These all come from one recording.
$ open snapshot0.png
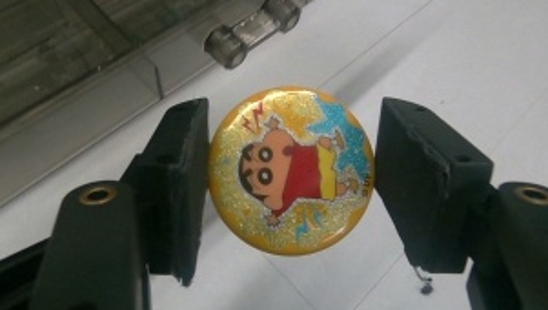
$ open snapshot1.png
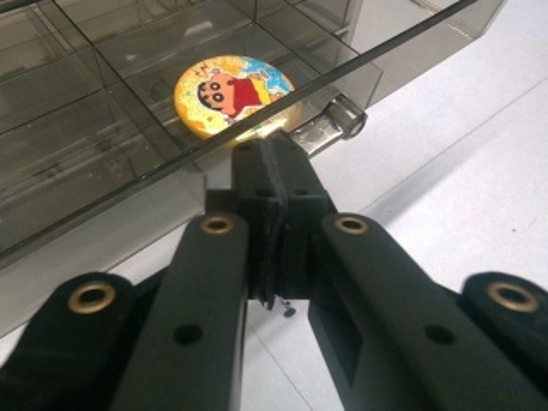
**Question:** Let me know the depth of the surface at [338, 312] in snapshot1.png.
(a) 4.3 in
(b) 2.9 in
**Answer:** b

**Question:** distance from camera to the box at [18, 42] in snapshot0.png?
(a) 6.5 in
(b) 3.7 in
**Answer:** a

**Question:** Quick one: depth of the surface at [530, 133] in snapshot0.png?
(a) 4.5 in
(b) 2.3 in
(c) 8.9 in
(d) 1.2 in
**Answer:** c

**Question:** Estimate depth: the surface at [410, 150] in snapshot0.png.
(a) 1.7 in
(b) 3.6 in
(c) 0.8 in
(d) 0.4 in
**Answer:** b

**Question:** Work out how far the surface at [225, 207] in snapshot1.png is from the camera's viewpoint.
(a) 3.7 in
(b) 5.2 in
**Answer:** a

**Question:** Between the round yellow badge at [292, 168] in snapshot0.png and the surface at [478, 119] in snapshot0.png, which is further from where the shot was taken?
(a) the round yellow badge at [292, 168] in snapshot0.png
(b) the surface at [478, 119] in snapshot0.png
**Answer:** b

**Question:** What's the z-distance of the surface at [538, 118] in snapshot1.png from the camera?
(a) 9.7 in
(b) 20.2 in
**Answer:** a

